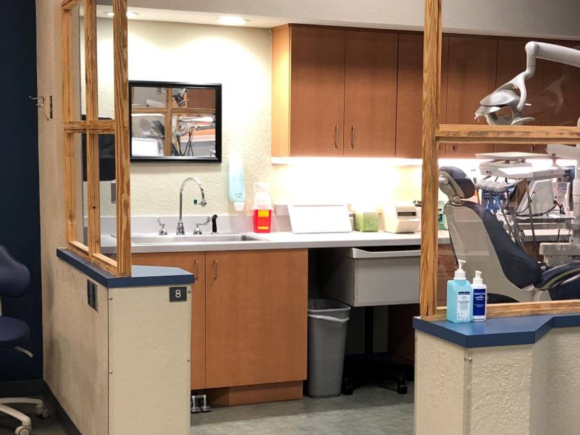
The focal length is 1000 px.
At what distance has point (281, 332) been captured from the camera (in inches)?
210

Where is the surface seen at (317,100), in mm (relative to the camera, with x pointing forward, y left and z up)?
(5639, -155, 656)

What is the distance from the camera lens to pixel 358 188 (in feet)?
19.8

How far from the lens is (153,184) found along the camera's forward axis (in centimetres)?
569

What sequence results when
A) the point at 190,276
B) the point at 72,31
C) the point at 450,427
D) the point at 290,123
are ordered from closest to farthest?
the point at 450,427, the point at 190,276, the point at 72,31, the point at 290,123

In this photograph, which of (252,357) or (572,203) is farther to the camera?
(252,357)

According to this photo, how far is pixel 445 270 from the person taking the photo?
9.81 ft

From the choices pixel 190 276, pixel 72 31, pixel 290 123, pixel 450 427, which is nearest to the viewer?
pixel 450 427

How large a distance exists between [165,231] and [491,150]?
2949 millimetres

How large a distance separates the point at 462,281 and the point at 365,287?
2480 millimetres

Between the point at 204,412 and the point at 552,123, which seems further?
the point at 204,412

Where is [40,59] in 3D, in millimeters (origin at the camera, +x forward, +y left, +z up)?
(5248, 1266, 805)

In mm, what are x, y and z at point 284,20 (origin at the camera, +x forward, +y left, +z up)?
(5476, 28, 1066)

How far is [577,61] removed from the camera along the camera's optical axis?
3.14m

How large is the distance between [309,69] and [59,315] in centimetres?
190

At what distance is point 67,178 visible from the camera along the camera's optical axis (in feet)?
15.7

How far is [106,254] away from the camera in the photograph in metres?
4.15

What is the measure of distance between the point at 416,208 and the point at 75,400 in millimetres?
2316

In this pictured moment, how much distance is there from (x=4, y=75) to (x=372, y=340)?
2517 mm

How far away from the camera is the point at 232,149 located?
5.82 m

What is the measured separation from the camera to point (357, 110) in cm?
570

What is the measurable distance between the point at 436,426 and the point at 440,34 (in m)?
1.14

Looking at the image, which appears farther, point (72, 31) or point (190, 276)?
point (72, 31)
